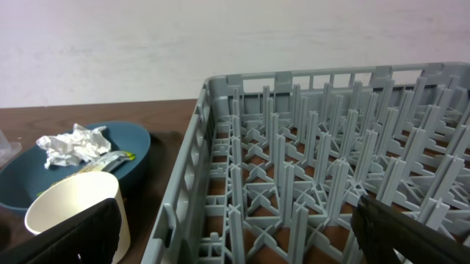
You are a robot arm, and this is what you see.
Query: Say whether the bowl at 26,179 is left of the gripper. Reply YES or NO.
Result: YES
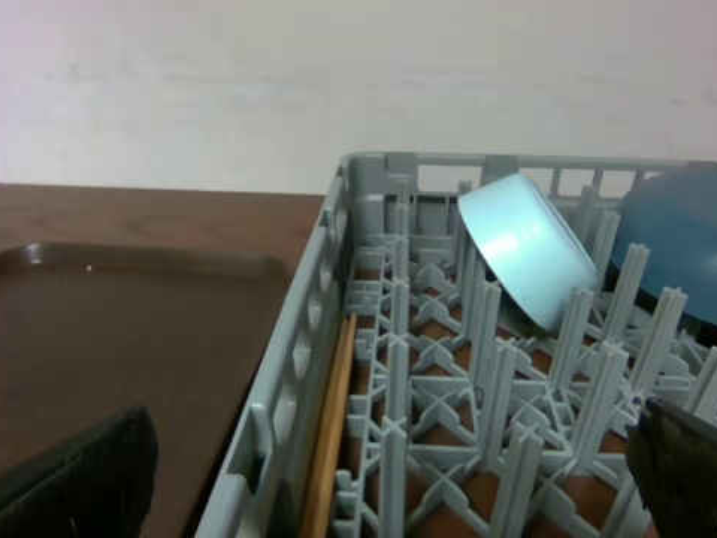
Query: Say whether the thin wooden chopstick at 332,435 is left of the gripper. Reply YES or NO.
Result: YES
